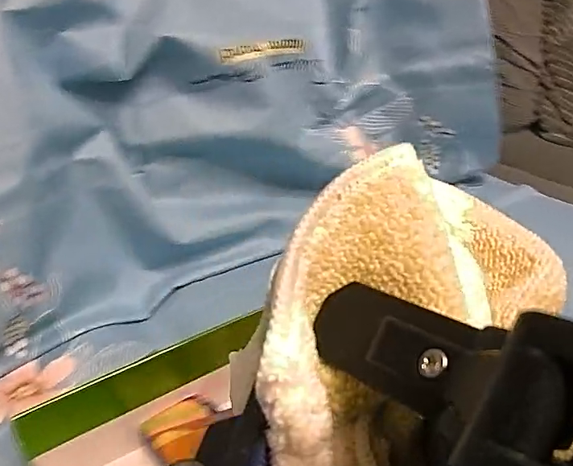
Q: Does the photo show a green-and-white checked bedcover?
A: No
Q: Measure how far the surface at (229, 243) and the surface at (212, 153) are from each other. Measure in cm. Roughly is fine.
A: About 9 centimeters
Q: What's farther from the viewpoint: the surface at (127, 68) or the shallow box at (133, 383)? If it isn't there, say "missing".
A: The surface at (127, 68)
Q: Point to a light blue flowered sheet, then give the depth in cm. If it isn't there, say "missing".
A: (100, 109), 42 centimeters
Q: Which one is closer to the lens, the surface at (197, 35) or the surface at (103, 447), in this image?
A: The surface at (103, 447)
